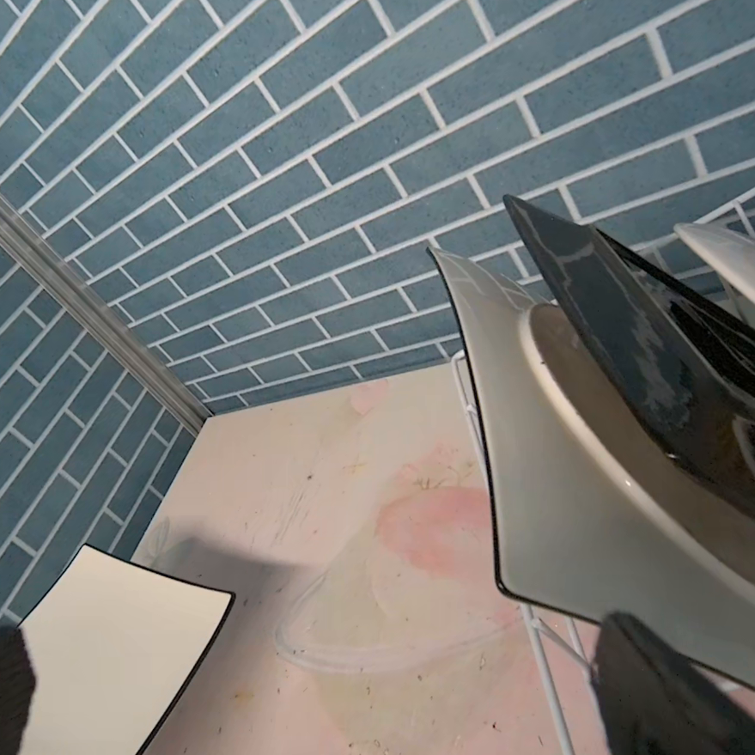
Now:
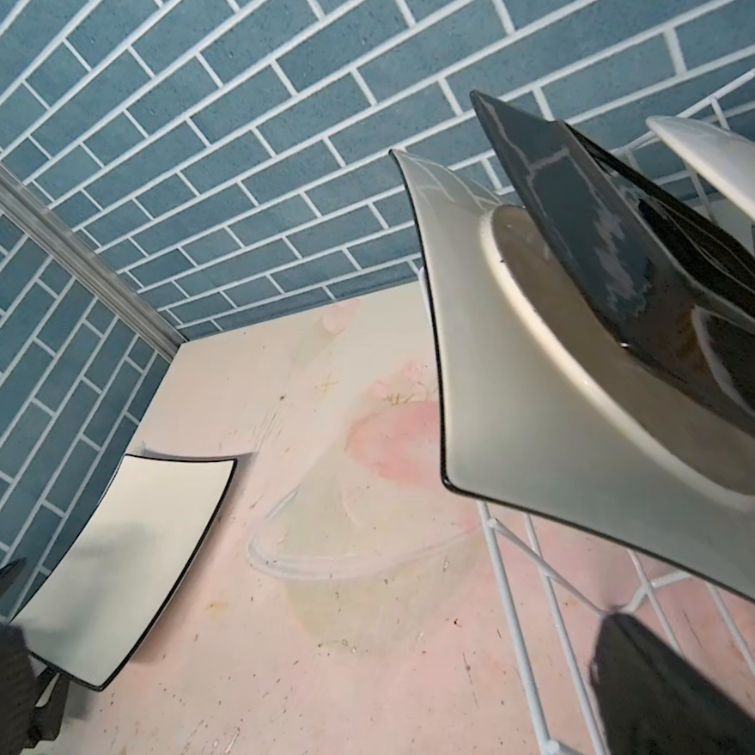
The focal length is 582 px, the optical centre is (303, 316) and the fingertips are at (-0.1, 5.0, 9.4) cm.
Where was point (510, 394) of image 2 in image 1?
[555, 495]
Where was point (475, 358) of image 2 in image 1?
[520, 458]
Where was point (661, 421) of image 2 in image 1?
[705, 527]
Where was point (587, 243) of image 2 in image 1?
[627, 352]
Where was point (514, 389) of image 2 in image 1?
[559, 490]
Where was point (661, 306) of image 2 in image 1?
[702, 414]
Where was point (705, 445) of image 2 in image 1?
[752, 552]
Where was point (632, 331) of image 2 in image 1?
[678, 441]
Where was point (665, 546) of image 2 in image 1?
[715, 656]
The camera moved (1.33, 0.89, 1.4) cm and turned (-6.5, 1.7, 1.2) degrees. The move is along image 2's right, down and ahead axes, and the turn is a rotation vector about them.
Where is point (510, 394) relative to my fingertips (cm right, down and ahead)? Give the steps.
In image 1: (555, 495)
Lens distortion: small, but non-square pixels can throw off triangulation
Depth ≈ 20.1 cm
Right of the camera ≈ 7.1 cm
Down from the camera ≈ 2.5 cm
Offset = (right, down, depth) - fingertips = (7.1, 2.5, 20.1) - (-0.1, 5.0, 9.4) = (7.2, -2.5, 10.7) cm
Would closing now pinch that exact spot? no
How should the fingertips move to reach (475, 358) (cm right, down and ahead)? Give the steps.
In image 1: (520, 458)
Lens distortion: small, but non-square pixels can throw off triangulation
Depth ≈ 20.7 cm
Right of the camera = (x - centre x) · depth / focal length = (475 - 303) · 20.7 / 582 = 6.1 cm
Down from the camera = (y - centre y) · depth / focal length = (358 - 316) · 20.7 / 582 = 1.5 cm
Offset = (right, down, depth) - fingertips = (6.1, 1.5, 20.7) - (-0.1, 5.0, 9.4) = (6.2, -3.5, 11.3) cm
Would closing now pinch that exact spot? no
